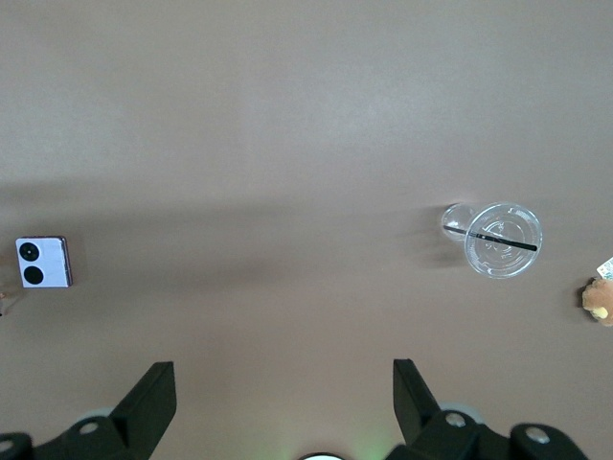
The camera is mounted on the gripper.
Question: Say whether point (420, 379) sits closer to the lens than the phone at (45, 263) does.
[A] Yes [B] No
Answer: [A] Yes

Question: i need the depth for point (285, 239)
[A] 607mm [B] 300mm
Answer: [A] 607mm

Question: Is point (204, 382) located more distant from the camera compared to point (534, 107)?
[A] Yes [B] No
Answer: [A] Yes

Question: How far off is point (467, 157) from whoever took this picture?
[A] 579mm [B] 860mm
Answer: [A] 579mm

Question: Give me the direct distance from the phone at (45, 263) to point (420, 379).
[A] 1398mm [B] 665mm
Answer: [B] 665mm

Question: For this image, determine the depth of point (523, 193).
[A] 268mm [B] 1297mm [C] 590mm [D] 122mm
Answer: [C] 590mm

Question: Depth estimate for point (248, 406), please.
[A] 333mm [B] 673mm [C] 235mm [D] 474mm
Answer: [B] 673mm

